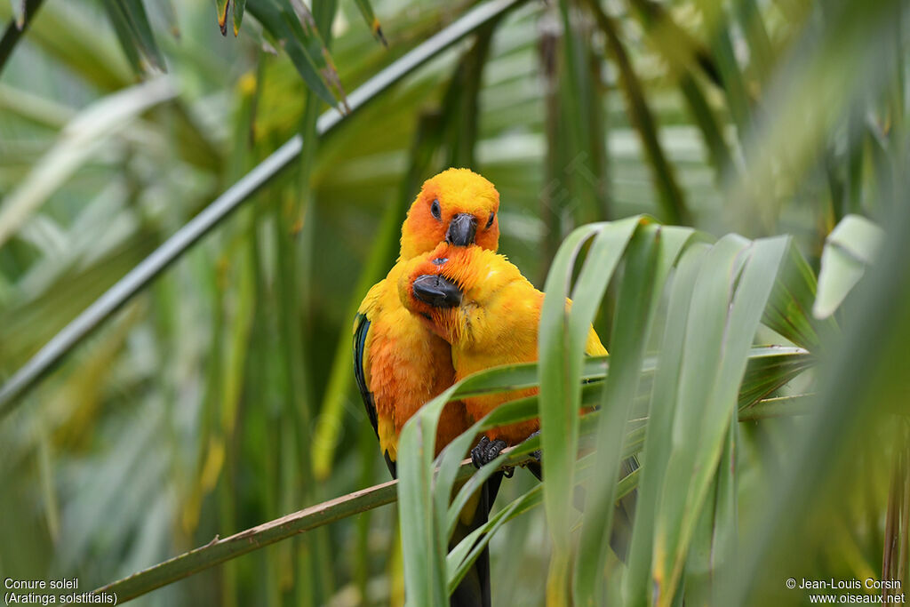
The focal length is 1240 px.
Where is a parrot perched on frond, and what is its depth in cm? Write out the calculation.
Pixel: (491, 339)
Edge pixels: (437, 249), (622, 557)
Size in pixels = √((622 − 437)² + (557 − 249)²) = 359 px
True size ≈ 15.5 cm
Depth = focal length × true size ÷ size in pixels = 1240 × 15.5 ÷ 359 = 53.5 cm
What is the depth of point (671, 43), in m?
0.68
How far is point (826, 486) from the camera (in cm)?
30.0
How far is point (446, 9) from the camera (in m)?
0.74
